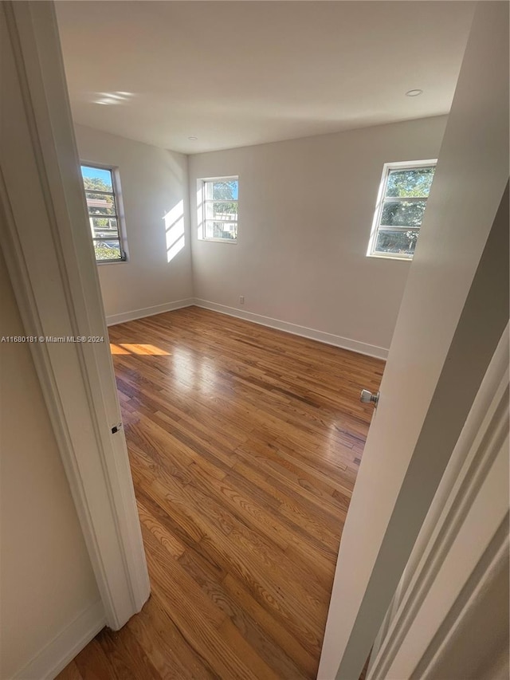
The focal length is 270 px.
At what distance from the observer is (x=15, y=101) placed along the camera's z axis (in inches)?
19.6

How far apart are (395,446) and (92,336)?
0.80 meters

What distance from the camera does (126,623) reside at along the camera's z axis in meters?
1.08

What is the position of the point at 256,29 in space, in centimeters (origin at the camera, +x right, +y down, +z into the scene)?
(1, -170, 146)

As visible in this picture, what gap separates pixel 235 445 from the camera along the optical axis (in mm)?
1979

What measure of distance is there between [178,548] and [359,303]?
121 inches

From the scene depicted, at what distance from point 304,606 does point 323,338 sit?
118 inches

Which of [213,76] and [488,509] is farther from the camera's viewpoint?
[213,76]

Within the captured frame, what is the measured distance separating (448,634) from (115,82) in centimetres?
321

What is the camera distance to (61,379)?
27.3 inches

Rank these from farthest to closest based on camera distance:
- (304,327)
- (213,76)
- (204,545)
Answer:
1. (304,327)
2. (213,76)
3. (204,545)

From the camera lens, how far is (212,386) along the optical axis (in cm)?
269

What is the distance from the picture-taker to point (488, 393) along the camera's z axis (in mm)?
290

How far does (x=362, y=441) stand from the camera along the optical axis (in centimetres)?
206

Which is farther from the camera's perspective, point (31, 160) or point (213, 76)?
point (213, 76)

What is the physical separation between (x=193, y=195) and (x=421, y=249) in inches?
183

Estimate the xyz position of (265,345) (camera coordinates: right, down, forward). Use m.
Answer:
(0.15, 0.08, 3.64)

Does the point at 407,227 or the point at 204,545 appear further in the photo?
the point at 407,227

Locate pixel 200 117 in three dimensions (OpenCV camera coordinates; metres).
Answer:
(-0.56, -2.27, 2.73)

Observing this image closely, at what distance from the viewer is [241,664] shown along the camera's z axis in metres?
0.99

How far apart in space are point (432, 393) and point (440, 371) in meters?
0.04

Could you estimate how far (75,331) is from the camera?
69 centimetres

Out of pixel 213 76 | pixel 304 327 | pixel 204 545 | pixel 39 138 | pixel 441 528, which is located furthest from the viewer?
pixel 304 327
